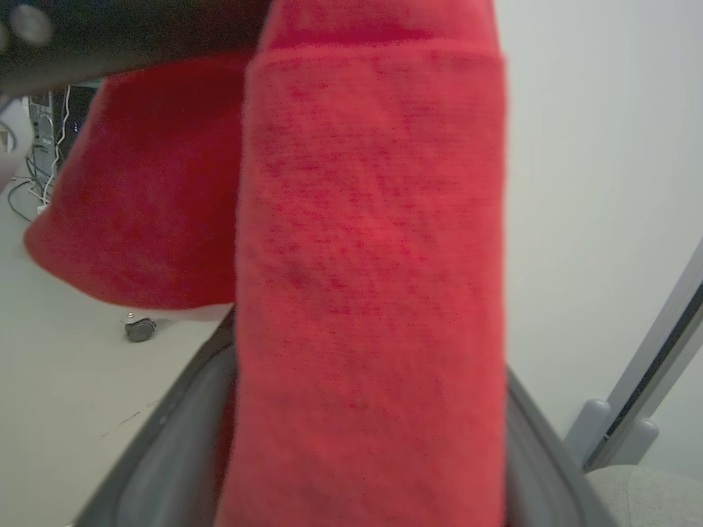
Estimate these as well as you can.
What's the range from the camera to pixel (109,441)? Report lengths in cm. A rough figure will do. Around 63 cm.
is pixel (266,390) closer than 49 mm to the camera Nope.
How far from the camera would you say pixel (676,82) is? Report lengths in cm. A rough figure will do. Pixel (676,82) sits about 46 cm away.
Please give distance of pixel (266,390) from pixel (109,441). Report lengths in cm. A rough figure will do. The distance is about 76 cm.
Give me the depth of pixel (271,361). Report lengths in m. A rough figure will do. I'd say 0.06 m.
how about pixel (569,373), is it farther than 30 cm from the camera Yep.
